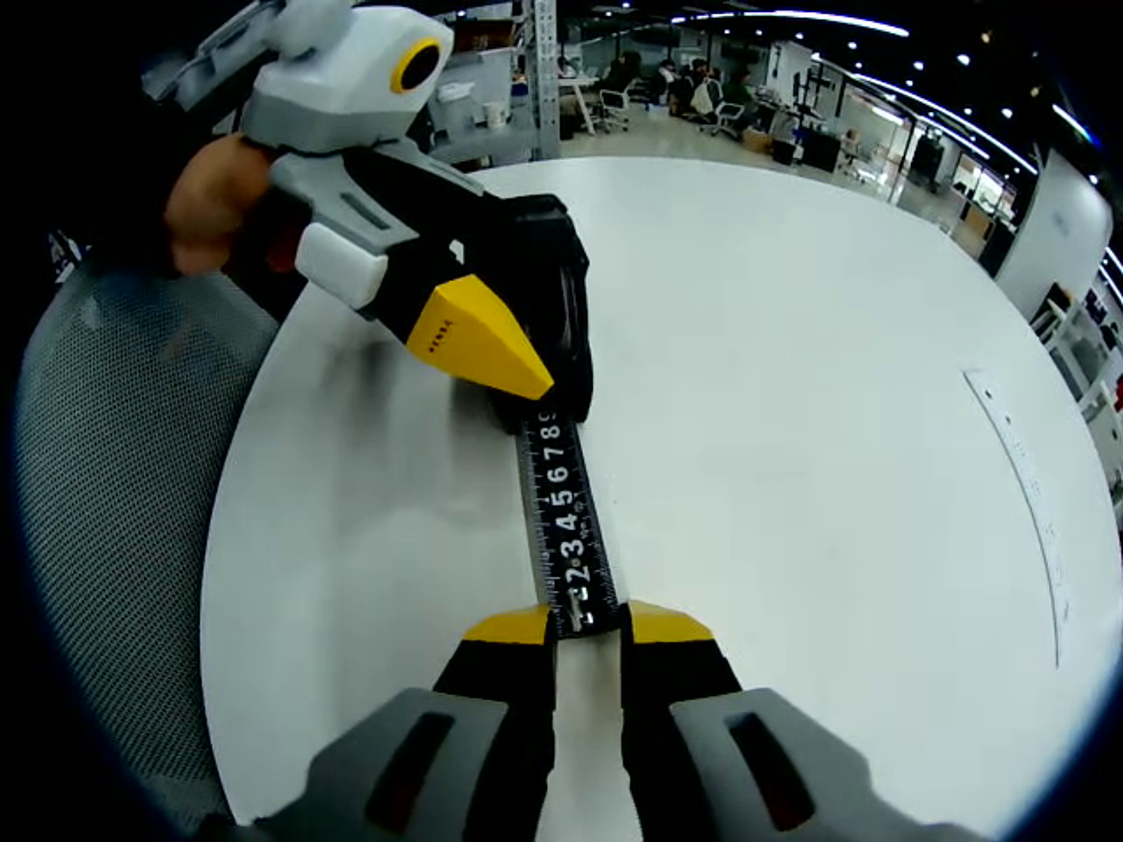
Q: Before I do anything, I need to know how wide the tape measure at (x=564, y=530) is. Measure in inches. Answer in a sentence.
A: The real width of the tape measure at (x=564, y=530) is roughly 1.0 in.
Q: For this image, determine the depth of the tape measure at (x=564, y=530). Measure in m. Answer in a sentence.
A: The tape measure at (x=564, y=530) sits 0.126 m from the camera.
